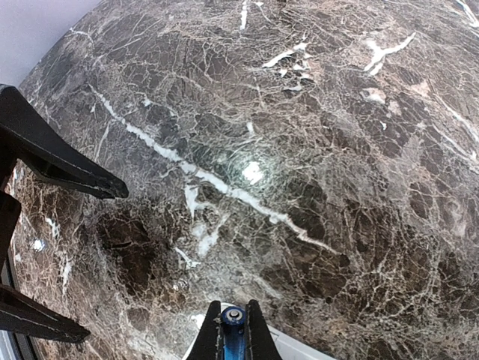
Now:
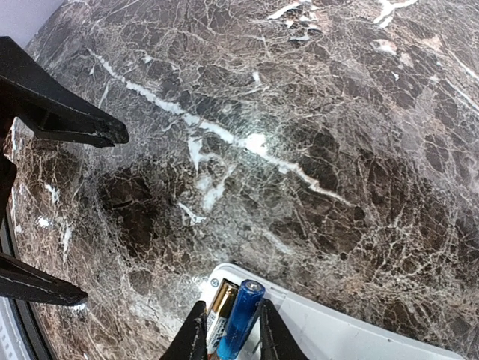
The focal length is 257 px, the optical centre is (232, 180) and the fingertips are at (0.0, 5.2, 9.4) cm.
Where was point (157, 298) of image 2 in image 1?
[154, 335]
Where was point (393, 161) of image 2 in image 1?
[378, 210]
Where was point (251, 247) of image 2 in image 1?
[243, 291]
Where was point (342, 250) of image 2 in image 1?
[327, 295]
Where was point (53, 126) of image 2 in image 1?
[56, 174]
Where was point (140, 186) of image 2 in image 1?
[138, 229]
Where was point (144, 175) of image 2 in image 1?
[143, 218]
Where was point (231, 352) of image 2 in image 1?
out of view
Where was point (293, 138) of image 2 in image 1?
[284, 189]
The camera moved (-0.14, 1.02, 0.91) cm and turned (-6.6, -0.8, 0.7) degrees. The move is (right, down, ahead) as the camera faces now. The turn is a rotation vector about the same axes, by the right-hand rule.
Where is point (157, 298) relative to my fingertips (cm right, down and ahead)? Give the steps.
In image 1: (154, 335)
Lens distortion: too large to triangulate
Estimated depth ≈ 12.9 cm
Right of the camera ≈ -4.2 cm
Down from the camera ≈ 6.6 cm
From the fingertips = (right, down, depth) − fingertips = (-4.2, 6.6, 12.9) − (0.0, 5.2, 9.4) = (-4.2, 1.4, 3.5) cm
Would the fingertips close on that exact spot? no
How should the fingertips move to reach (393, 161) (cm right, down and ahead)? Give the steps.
In image 1: (378, 210)
Lens distortion: too large to triangulate
Estimated depth ≈ 10.7 cm
Right of the camera ≈ 7.8 cm
Down from the camera ≈ -0.9 cm
From the fingertips = (right, down, depth) − fingertips = (7.8, -0.9, 10.7) − (0.0, 5.2, 9.4) = (7.8, -6.1, 1.3) cm
Would the fingertips close on that exact spot? no
